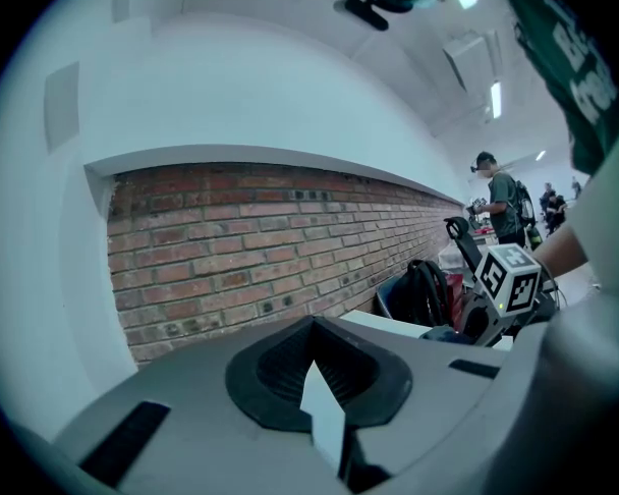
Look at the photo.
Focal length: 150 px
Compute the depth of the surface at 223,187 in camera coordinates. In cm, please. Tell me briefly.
Maybe 49.0 cm.

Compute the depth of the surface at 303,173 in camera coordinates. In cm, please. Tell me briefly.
Maybe 66.5 cm.

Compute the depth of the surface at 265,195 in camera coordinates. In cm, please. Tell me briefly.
Maybe 56.5 cm.

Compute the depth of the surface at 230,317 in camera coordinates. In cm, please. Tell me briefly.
Maybe 44.9 cm.

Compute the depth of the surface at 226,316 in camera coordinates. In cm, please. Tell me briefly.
Maybe 44.4 cm.

